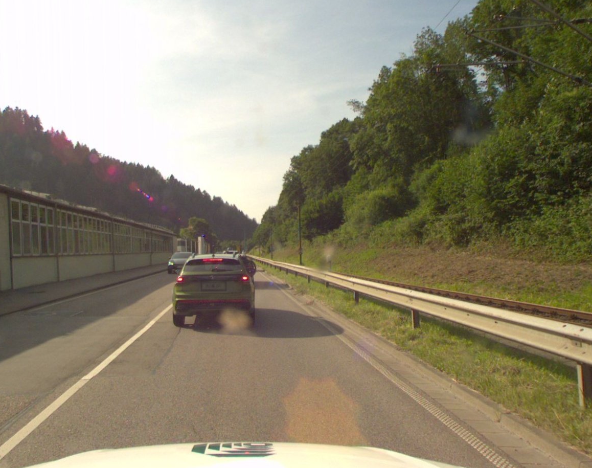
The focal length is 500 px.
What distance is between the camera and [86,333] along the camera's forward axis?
8809 millimetres

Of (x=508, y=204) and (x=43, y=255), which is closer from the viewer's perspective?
(x=43, y=255)

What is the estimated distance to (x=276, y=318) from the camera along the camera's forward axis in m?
11.1

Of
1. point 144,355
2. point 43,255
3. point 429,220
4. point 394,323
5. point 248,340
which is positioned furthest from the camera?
point 429,220

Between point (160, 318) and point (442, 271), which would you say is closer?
point (160, 318)

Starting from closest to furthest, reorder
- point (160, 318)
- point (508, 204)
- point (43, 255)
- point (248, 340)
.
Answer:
point (248, 340)
point (160, 318)
point (43, 255)
point (508, 204)

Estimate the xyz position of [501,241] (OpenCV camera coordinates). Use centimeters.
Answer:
(1088, 44, 2903)

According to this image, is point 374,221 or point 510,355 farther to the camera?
point 374,221

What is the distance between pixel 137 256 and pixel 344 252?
78.2 feet

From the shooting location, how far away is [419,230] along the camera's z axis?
39.5m

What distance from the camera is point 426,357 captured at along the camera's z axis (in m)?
6.67

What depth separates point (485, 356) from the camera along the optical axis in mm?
6496

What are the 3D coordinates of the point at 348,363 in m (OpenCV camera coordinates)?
(0.66, 1.72, 6.76)

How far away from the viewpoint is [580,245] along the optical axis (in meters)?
23.2

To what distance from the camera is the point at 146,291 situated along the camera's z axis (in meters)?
18.9

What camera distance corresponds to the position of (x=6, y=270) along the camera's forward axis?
18491mm

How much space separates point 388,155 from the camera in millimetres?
78075

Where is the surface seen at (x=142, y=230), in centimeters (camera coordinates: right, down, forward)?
(-1572, -30, 4854)

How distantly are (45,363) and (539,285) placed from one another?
19262 millimetres

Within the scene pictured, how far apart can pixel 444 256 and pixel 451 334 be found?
26550 mm

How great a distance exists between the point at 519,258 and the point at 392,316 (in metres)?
19.6

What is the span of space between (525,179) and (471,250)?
553 centimetres

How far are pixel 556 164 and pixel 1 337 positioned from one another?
25658 mm
